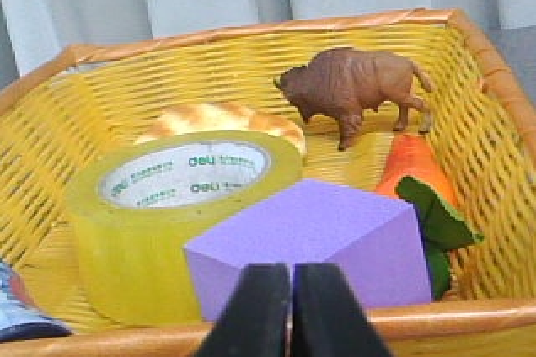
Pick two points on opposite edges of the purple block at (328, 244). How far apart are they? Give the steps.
Real size ≈ 7.8 cm
Opposite edges: (188, 255), (421, 237)
Apparent size = √((421 - 188)² + (255 - 237)²) = 234 px
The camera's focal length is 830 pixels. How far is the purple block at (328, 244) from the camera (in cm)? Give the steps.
Depth = focal length · real size / apparent size = 830 · 7.8 / 234 = 27.7 cm
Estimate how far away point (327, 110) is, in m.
0.51
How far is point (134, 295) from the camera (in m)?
0.34
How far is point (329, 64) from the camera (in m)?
0.50
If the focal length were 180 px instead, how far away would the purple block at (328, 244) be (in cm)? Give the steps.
Depth = focal length · real size / apparent size = 180 · 7.8 / 234 = 6.0 cm
